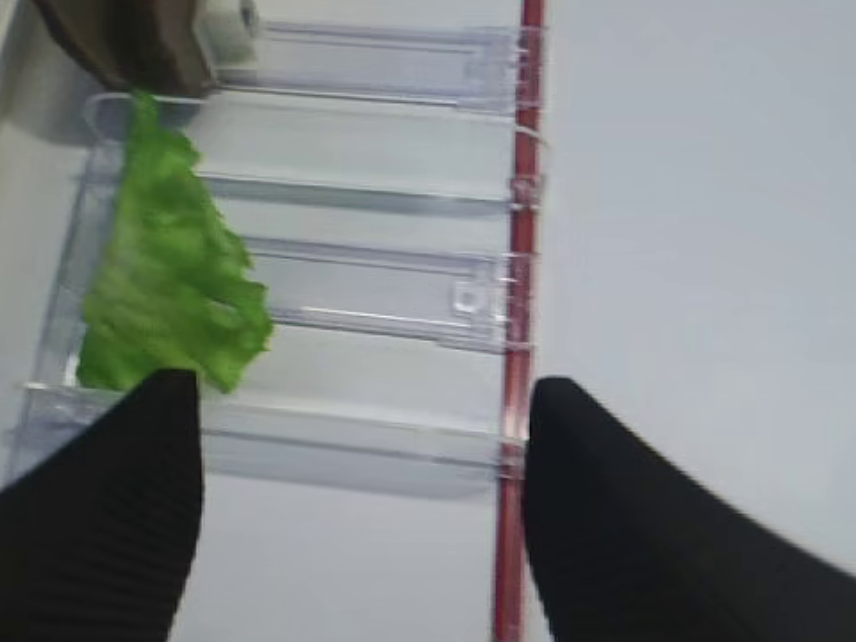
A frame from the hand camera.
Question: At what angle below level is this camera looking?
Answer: 72°

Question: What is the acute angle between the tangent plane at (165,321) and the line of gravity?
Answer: 29°

